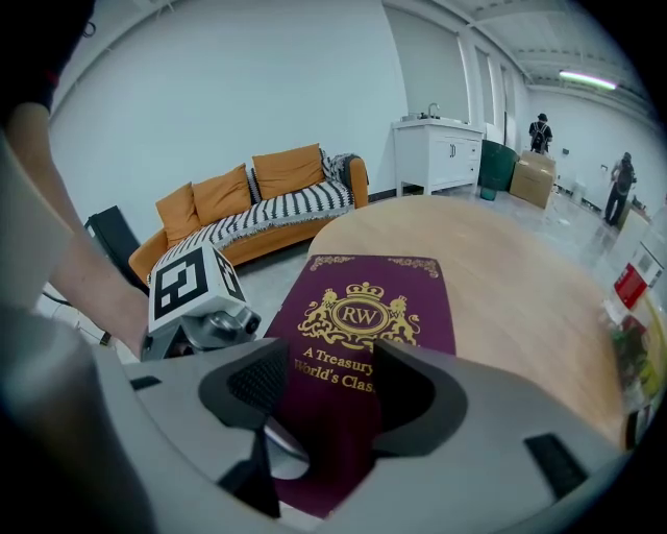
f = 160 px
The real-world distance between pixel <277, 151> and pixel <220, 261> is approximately 144 centimetres.
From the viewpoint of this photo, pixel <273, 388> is 7 centimetres away.
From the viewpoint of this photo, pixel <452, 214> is 31 centimetres away.
